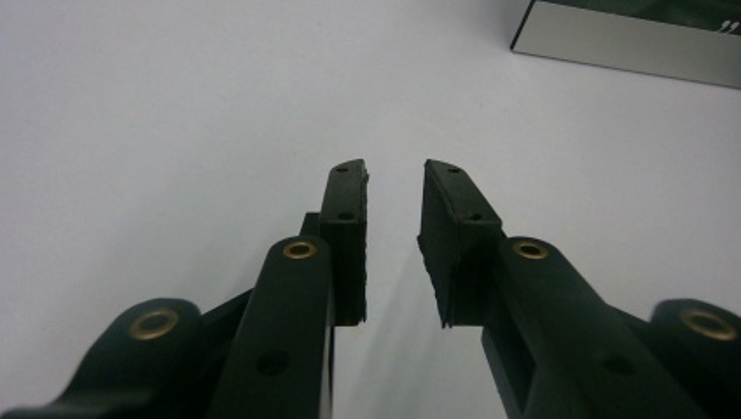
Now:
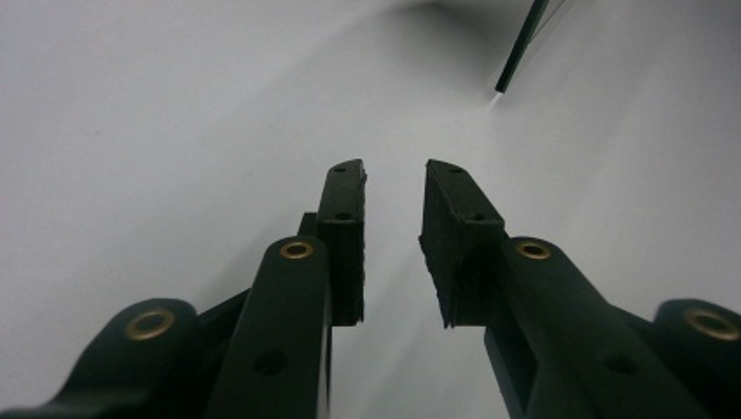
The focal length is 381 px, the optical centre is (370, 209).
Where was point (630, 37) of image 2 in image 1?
[544, 67]
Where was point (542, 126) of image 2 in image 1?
hidden
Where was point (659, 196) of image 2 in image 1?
[607, 277]
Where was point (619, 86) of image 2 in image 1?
[542, 137]
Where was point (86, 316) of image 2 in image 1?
out of view
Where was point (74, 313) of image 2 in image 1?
out of view
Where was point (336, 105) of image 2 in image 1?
[201, 273]
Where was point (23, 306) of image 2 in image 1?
out of view
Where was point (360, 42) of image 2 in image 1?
[224, 167]
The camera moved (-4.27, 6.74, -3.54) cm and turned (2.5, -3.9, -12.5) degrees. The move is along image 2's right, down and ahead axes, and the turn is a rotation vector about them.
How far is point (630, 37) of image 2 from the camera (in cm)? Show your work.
In image 1: (544, 67)
Lens distortion: small
Corrected for the turn = (544, 67) rotated by (-2.5, 3.9, 12.5) degrees = (600, 125)
Parallax in y = 125 - 37 = 88 px
Pixels from centre = 125 - 209 = -84 px
Depth = (focal length * move down - pixels from centre * move ahead) / parallax = (381 * 6.74 - (-84) * (-3.54)) / 88 = (2567.94 - 297.36) / 88 = 2270.58 / 88 = 25.8 cm
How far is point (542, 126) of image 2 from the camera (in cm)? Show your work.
In image 1: hidden, so can't triangulate
Depth by eye: about 20.1 cm
